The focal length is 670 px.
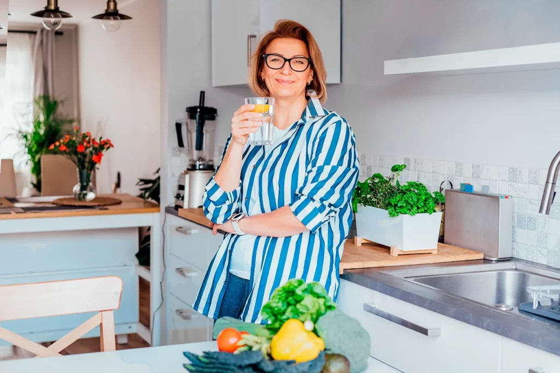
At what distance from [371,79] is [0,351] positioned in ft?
8.75

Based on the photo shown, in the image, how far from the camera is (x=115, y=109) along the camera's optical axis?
297 inches

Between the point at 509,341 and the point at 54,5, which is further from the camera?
the point at 54,5

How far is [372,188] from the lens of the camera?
7.68 ft

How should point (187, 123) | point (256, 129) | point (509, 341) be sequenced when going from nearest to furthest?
1. point (509, 341)
2. point (256, 129)
3. point (187, 123)

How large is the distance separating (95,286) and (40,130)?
24.1 feet

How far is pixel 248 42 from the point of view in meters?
3.13

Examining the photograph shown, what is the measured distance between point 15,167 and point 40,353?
7.64m

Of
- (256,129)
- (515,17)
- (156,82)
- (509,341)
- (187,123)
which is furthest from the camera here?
(156,82)

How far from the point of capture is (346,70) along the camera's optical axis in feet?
10.2

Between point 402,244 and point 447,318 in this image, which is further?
point 402,244

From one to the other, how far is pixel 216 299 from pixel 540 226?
40.9 inches

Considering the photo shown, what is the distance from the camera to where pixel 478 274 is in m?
2.06

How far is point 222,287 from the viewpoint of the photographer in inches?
82.7

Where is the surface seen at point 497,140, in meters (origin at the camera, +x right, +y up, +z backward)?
(0.73, 0.15, -2.25)

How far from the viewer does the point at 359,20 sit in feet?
9.84

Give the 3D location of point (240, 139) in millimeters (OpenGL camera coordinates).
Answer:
(-109, 129, -1854)

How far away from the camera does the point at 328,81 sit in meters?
3.10

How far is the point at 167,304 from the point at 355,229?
1411 millimetres

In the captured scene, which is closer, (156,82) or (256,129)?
(256,129)

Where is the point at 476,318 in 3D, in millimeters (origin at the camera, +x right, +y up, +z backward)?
(448, -301, -1541)

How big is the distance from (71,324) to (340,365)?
330 cm

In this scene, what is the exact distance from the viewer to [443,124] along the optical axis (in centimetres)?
250
